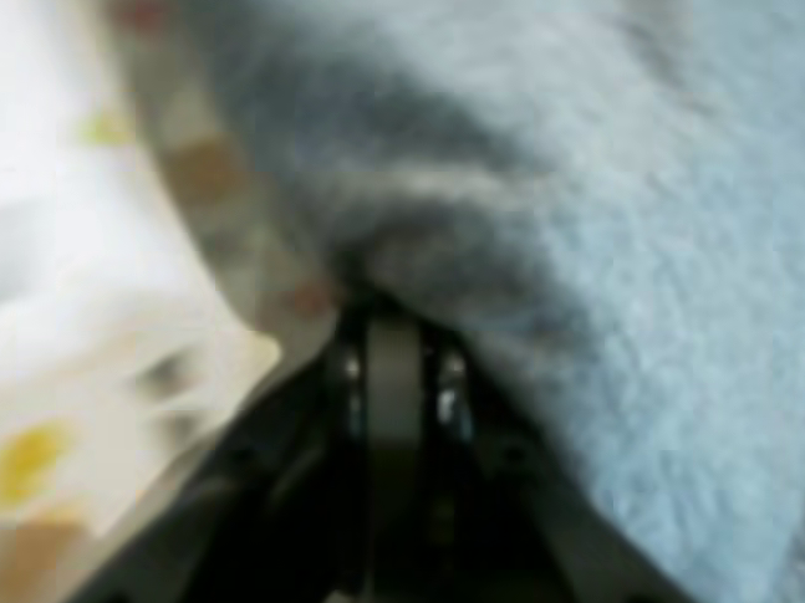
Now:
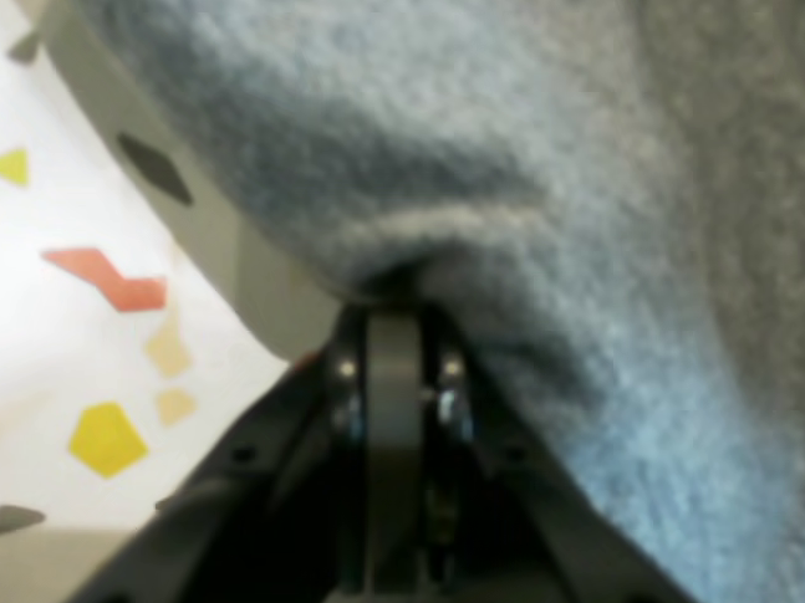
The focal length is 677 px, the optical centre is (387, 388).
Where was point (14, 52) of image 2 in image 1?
out of view
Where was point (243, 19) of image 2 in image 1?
out of view
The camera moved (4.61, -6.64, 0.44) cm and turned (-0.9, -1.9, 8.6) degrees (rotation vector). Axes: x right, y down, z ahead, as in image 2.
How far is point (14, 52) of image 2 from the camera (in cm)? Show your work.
Same point in image 1: out of view, so can't triangulate
Depth by eye ~ 11.3 cm
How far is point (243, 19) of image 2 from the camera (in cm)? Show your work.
Same point in image 1: out of view, so can't triangulate
Depth by eye ~ 9.8 cm
